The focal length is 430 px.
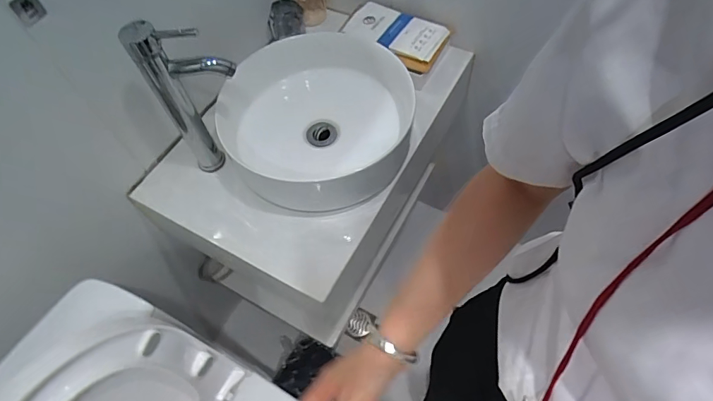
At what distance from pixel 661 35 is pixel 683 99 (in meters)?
0.033

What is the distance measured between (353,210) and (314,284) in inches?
5.95

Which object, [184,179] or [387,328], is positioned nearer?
[387,328]

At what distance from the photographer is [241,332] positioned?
1.308 metres

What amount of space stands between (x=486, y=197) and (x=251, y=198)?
493 millimetres

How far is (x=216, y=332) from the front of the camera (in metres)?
1.356

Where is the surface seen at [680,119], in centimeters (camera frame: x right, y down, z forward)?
(14.3, -3.6, 19.0)

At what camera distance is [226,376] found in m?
0.883

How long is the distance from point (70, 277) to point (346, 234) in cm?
53.8

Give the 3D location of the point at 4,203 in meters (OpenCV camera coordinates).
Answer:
(-0.564, 0.005, 0.692)

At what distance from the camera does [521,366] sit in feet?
1.379

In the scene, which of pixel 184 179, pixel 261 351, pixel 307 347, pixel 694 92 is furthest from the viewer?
pixel 261 351

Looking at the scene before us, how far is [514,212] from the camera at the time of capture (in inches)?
16.71

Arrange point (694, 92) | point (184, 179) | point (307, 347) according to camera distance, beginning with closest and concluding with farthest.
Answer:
1. point (694, 92)
2. point (184, 179)
3. point (307, 347)

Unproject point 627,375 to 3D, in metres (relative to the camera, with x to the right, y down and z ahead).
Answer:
(0.151, 0.098, 0.241)

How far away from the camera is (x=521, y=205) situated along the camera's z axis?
422 mm

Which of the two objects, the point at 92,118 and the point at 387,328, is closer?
the point at 387,328

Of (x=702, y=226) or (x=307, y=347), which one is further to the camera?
(x=307, y=347)

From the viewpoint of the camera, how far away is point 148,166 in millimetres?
842

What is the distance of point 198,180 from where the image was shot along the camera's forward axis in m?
0.840

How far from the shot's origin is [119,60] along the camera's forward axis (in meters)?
0.698

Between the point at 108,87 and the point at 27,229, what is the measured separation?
0.285m

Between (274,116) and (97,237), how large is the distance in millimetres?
420
